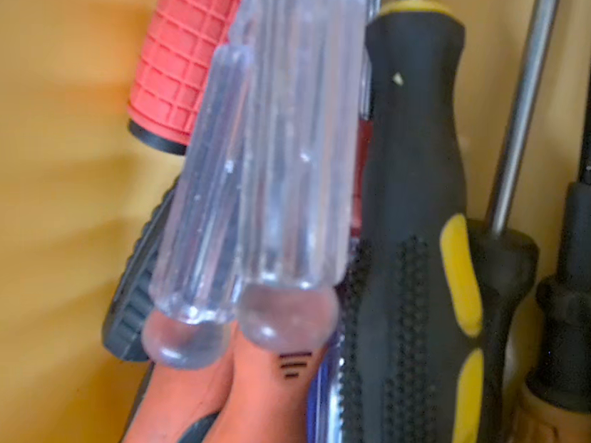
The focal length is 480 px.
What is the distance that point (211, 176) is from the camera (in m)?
0.10

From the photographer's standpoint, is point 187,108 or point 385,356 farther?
point 187,108

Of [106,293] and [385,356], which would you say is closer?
[385,356]

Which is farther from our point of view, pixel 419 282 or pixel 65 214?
pixel 65 214

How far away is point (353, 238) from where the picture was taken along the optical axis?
0.305ft

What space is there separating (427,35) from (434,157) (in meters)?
0.02

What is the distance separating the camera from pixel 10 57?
10.1 centimetres

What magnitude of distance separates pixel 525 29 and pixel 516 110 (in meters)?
0.02

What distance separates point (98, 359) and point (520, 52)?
0.13 metres

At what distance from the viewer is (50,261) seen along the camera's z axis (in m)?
0.13

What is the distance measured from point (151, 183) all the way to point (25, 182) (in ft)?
0.09

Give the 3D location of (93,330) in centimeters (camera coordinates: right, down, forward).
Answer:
(-5.0, 2.6, 13.9)

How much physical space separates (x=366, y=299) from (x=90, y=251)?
80 millimetres

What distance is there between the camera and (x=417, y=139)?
0.08m

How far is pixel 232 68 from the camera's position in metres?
0.10

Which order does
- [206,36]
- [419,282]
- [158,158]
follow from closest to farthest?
1. [419,282]
2. [206,36]
3. [158,158]

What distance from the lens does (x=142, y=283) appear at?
0.362ft

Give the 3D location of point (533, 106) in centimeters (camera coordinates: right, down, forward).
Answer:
(5.2, -2.3, 9.5)

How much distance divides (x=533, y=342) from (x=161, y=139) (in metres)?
0.10

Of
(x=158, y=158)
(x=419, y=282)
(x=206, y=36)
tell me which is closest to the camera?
(x=419, y=282)

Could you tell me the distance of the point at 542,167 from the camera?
101 millimetres

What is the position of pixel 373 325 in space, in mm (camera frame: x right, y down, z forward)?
(14, 17, 82)

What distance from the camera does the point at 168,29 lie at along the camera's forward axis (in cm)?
10.7
